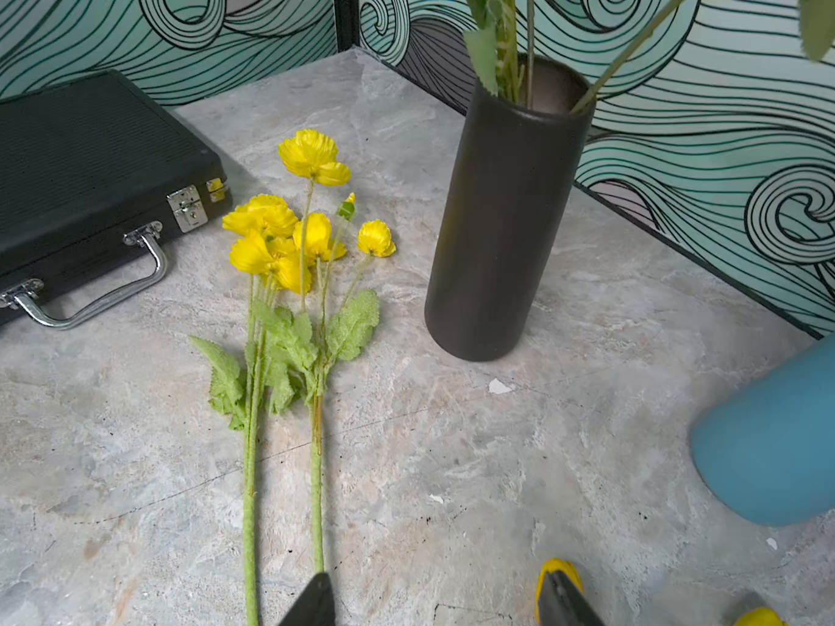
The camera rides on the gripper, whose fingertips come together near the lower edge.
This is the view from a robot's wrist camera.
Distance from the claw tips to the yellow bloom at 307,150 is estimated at 40.4 cm.
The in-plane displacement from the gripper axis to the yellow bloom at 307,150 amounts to 12.2 cm to the left and 8.2 cm up.
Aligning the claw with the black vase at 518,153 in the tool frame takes 5.0 cm to the right and 8.2 cm up.
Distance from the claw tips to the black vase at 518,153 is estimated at 22.7 cm.
